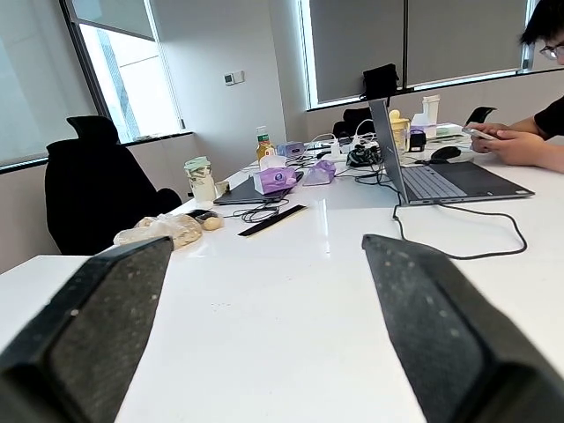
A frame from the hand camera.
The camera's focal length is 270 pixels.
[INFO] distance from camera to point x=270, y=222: 24 inches
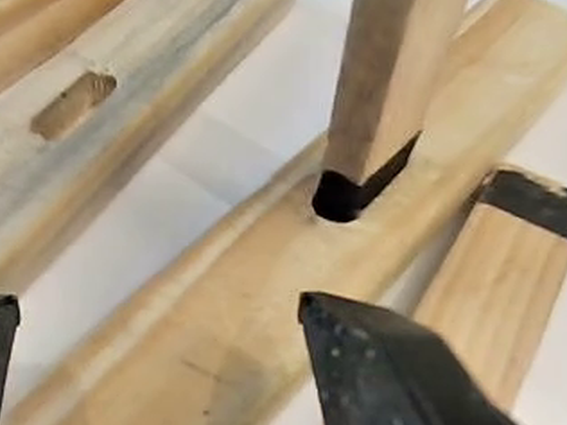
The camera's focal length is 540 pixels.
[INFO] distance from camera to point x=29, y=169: 5 inches
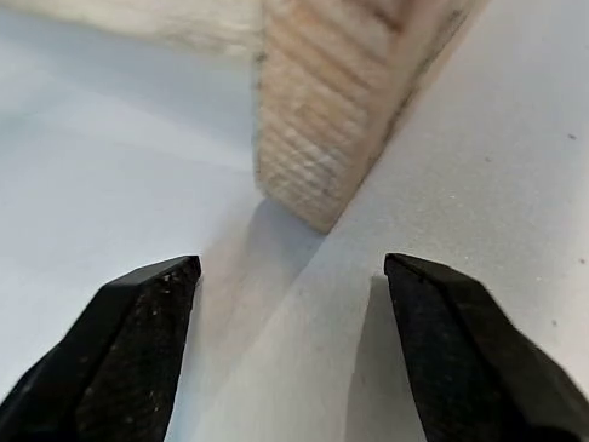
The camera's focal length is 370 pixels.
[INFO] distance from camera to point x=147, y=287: 3 inches
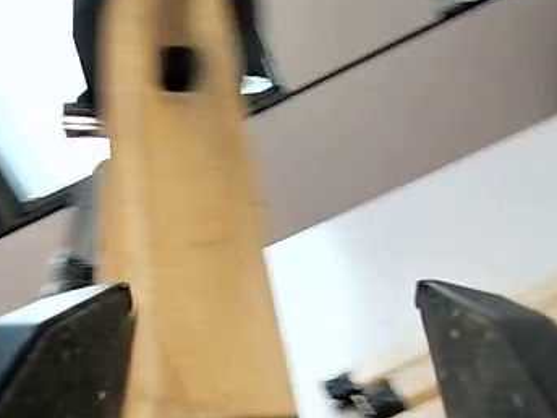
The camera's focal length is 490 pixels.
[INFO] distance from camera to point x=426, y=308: 4 inches
